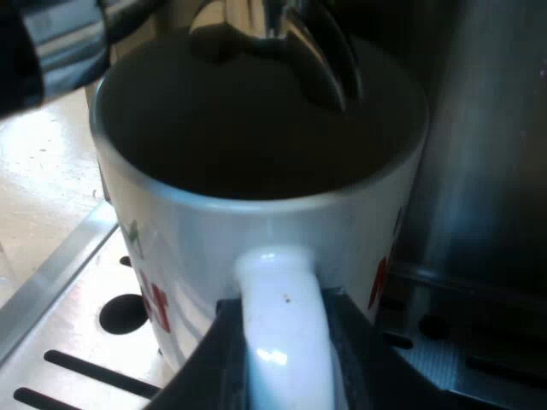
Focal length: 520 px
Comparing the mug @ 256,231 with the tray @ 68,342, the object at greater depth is the tray.
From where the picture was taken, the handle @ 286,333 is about 9 centimetres away.
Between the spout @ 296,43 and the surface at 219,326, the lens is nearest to the surface at 219,326.
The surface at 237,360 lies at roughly 9 centimetres from the camera.
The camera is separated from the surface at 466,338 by 19 centimetres.
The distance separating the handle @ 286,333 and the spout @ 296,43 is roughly 7 centimetres.
